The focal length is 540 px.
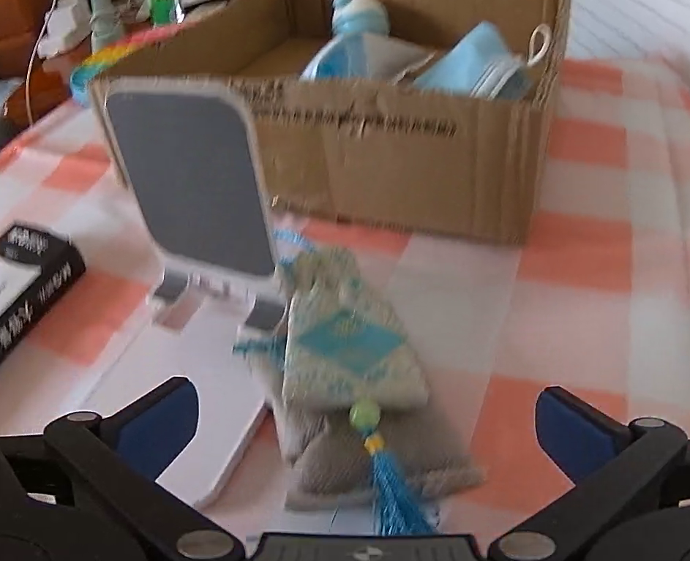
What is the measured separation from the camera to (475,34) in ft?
0.98

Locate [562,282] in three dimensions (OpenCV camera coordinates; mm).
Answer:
(99, 2, 235)

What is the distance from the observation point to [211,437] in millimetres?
192

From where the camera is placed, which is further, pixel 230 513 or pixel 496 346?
pixel 496 346

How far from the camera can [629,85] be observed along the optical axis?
0.38 m

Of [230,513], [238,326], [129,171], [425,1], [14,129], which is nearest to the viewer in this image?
[230,513]

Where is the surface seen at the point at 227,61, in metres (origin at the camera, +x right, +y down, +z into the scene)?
(-0.094, -0.171, 0.397)

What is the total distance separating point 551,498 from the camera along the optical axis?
0.534 feet

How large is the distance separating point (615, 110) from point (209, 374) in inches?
12.86

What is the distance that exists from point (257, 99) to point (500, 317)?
148 mm

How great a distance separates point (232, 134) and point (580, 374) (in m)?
0.15

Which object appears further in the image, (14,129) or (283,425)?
(14,129)

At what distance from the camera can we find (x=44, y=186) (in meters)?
0.35

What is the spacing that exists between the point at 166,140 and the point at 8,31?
85.6 centimetres

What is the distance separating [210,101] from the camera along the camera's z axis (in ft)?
0.51

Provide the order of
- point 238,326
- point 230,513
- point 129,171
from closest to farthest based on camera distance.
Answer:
1. point 230,513
2. point 129,171
3. point 238,326

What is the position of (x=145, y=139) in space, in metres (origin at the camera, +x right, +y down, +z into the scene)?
(-0.071, -0.049, 0.180)

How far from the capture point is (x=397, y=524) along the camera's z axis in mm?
154

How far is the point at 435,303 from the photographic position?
0.774 ft

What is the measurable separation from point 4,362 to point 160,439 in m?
0.18

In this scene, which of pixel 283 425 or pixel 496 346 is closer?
pixel 283 425

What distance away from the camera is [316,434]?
0.17 metres

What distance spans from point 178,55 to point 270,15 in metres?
0.12
